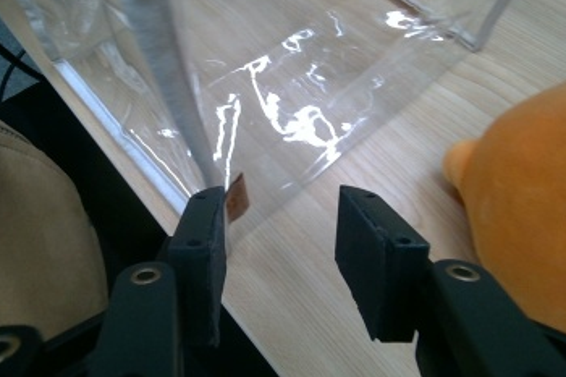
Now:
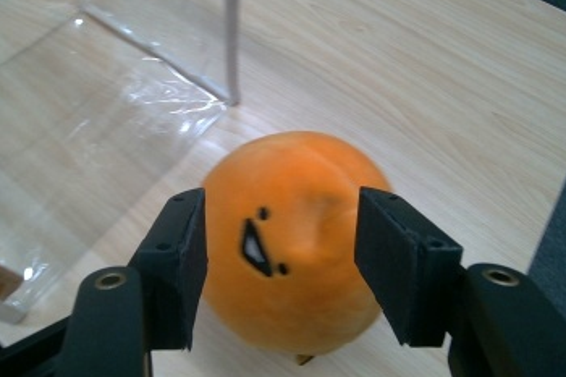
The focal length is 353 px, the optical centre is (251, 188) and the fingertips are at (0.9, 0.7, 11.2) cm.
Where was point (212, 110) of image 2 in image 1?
[447, 54]
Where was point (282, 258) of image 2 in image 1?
out of view
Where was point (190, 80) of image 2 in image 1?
[428, 22]
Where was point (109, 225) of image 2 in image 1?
[327, 168]
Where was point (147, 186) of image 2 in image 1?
[372, 130]
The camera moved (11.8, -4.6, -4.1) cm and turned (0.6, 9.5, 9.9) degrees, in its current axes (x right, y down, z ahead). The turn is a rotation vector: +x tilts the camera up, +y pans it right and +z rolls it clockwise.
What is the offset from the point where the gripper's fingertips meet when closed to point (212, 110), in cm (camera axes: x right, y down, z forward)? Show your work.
Same point in image 1: (447, 54)
Lens distortion: small
Corrected for the turn = (447, 54) rotated by (-0.6, -9.5, -9.9) degrees = (353, 42)
Shift in x = 353 - 212 = 141 px
Pixels from centre = 353 - 251 = 102 px
Depth = (focal length * move right - pixels from centre * move ahead) / shift = (353 * 11.8 - 102 * (-4.1)) / 141 = (4165.4 - (-418.2)) / 141 = 4583.6 / 141 = 32.5 cm
Right of the camera = (x - centre x) * depth / focal length = (212 - 251) * 32.5 / 353 = -3.6 cm
Down from the camera = (y - centre y) * depth / focal length = (110 - 188) * 32.5 / 353 = -7.2 cm
Offset = (right, down, depth) - fingertips = (-3.6, -7.2, 32.5) - (0.9, 0.7, 11.2) = (-4.5, -7.9, 21.3) cm
If I closed now, would that point be between the fingertips? no
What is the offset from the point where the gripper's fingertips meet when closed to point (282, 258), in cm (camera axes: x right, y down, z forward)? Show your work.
Same point in image 1: out of view, so can't triangulate
Estimated depth ≈ 15.7 cm
Right of the camera = (x - centre x) * depth / focal length = (282 - 251) * 15.7 / 353 = 1.4 cm
Down from the camera = (y - centre y) * depth / focal length = (258 - 188) * 15.7 / 353 = 3.1 cm
Offset = (right, down, depth) - fingertips = (1.4, 3.1, 15.7) - (0.9, 0.7, 11.2) = (0.5, 2.4, 4.5) cm
If I closed now, would that point be between the fingertips? no
